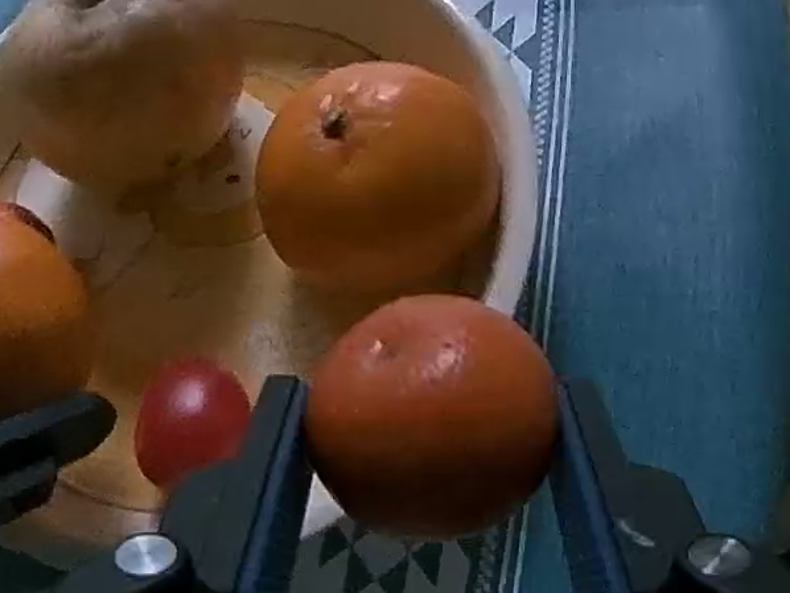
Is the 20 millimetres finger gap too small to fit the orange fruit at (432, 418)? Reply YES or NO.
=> YES
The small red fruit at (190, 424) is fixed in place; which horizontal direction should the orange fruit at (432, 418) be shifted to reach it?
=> left
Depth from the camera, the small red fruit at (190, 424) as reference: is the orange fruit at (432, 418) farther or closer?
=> closer
